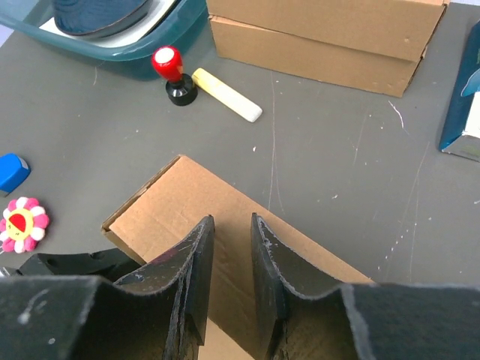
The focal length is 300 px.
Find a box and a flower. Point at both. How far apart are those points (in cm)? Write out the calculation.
Box: pixel (361, 44), depth ~ 31.6 cm
Flower: pixel (24, 223), depth ~ 35.9 cm
Offset across the image ~ 44.6 cm
Depth offset = 35.9 - 31.6 = 4.3 cm
Total distance = sqrt(offset across the image**2 + depth offset**2) = sqrt(44.6**2 + 4.3**2) = 44.8 cm
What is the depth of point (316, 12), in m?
0.307
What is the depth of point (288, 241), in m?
0.149
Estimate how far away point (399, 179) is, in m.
0.326
